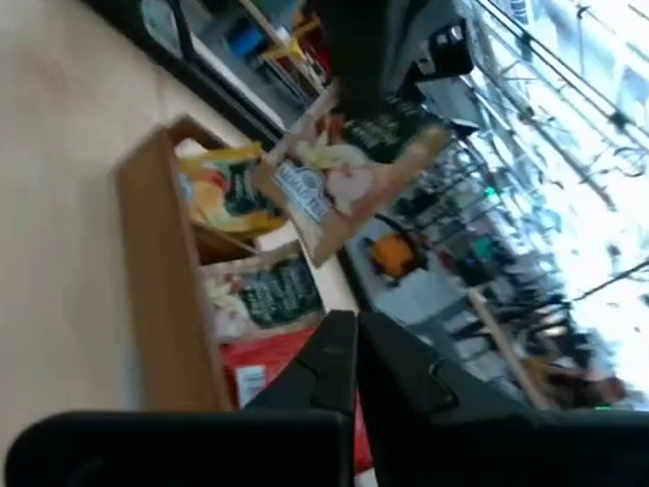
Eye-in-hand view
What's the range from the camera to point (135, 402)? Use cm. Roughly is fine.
Measured from the camera, point (135, 402) is 21 centimeters away.
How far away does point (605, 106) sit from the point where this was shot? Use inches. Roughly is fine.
The camera is separated from point (605, 106) by 149 inches.
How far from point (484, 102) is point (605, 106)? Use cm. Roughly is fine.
A straight line from point (605, 106) to point (484, 102) would be 132 centimeters long.
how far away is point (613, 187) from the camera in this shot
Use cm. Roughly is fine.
Along the camera's viewing axis, point (613, 187) is 387 centimeters out.
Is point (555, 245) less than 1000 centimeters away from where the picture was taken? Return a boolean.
True
